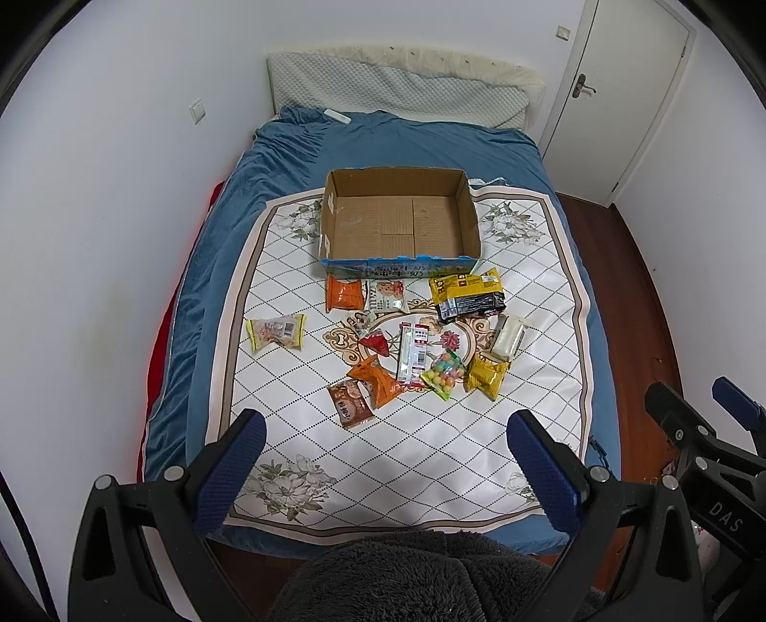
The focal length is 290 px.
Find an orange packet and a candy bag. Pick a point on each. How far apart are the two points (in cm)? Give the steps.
Orange packet: pixel (343, 293), depth ~ 52.0 cm
Candy bag: pixel (443, 374), depth ~ 47.4 cm
Difference across the image ~ 22.1 cm
Depth difference = 52.0 - 47.4 = 4.6 cm
Total distance = sqrt(difference across the image**2 + depth difference**2) = sqrt(22.1**2 + 4.6**2) = 22.6 cm
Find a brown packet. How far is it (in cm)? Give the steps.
Position in the image: (351, 403)
Edges: (335, 408), (364, 396)
Span in pixels = sqrt((364 - 335)**2 + (408 - 396)**2) = 31 px
Real span ~ 4.8 cm
Depth = focal length * real span / span in pixels = 290 * 4.8 / 31 = 44.9 cm
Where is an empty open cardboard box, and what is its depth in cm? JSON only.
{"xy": [335, 211], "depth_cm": 58.5}
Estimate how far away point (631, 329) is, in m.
1.35
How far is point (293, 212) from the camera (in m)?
0.61
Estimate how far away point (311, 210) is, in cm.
60.9
